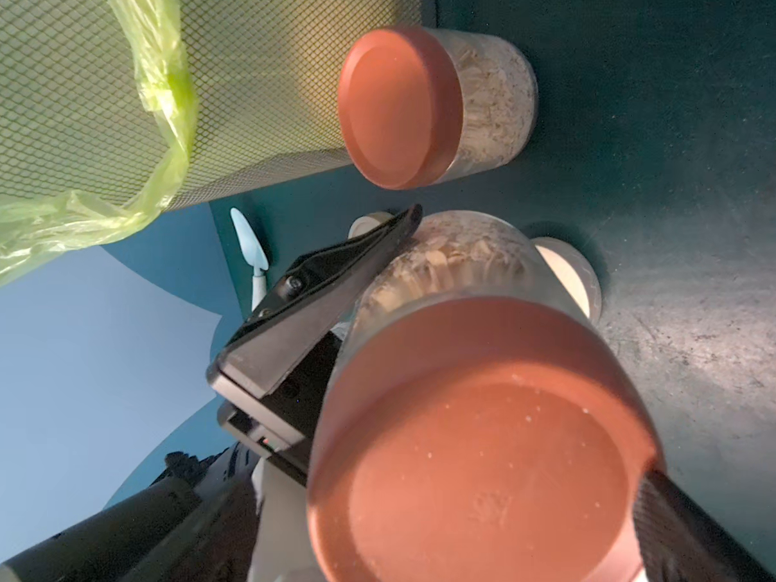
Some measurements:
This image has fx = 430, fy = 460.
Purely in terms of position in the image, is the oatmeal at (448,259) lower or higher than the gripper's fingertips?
higher
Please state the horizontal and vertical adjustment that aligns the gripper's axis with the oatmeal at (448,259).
right by 0.2 cm; up by 3.0 cm
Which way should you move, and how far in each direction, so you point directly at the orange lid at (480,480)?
right by 0.9 cm; up by 0.6 cm
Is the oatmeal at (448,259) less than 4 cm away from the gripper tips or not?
no
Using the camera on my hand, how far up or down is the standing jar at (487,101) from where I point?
up by 5.1 cm
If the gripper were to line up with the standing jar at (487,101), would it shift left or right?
right
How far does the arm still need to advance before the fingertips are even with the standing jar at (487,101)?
19.5 cm
